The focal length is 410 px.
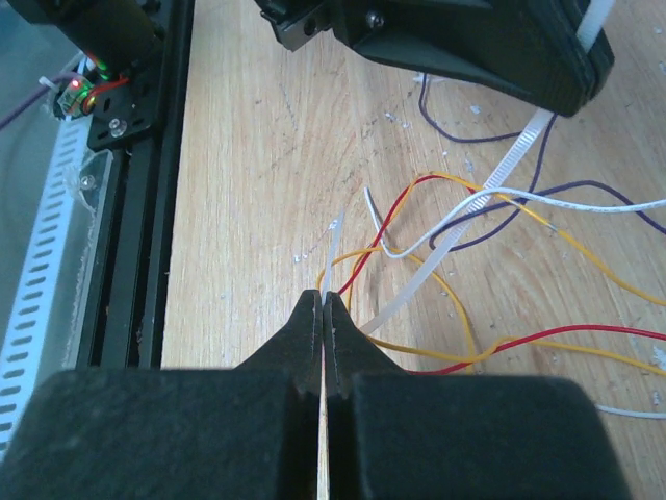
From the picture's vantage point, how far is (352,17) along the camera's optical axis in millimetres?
135

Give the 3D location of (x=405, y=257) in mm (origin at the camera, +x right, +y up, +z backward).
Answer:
(37, -3, -217)

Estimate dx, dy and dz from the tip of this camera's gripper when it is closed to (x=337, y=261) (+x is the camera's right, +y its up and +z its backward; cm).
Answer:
(0.7, 1.3, -8.0)

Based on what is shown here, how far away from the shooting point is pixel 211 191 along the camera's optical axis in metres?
0.28

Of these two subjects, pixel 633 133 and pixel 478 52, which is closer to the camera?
pixel 478 52

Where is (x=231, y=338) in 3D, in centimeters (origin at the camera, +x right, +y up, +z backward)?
(-5.9, -4.8, -23.1)

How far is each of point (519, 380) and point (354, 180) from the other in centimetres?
22.1

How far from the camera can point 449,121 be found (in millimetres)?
243

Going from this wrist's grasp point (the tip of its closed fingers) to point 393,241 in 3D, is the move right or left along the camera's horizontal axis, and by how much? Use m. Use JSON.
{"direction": "right", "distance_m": 0.038}

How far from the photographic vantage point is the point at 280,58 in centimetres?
31.8

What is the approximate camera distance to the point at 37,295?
0.953 feet

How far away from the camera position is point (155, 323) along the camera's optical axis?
0.25 meters

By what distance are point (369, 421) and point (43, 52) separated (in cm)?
57.9

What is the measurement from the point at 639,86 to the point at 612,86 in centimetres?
1.2

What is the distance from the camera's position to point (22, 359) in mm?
270

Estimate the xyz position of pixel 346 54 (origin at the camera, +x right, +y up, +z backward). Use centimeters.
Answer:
(0.8, 14.3, -29.5)

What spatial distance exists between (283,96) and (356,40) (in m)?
0.17

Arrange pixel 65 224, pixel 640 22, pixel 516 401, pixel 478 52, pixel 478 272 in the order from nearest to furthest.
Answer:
pixel 516 401, pixel 478 52, pixel 478 272, pixel 640 22, pixel 65 224

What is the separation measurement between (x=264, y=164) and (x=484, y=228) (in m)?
0.15

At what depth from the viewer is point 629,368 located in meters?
0.17

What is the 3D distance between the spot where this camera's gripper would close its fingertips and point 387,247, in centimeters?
8.4

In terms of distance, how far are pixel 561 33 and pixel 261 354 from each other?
0.11 m

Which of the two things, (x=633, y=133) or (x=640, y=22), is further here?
(x=640, y=22)

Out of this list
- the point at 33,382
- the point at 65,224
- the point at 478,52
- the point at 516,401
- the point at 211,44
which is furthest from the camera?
the point at 211,44

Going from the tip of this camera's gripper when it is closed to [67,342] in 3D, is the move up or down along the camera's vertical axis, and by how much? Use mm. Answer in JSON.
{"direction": "down", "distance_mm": 41}

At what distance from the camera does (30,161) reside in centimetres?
36.7

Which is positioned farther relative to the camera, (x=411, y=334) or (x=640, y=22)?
(x=640, y=22)
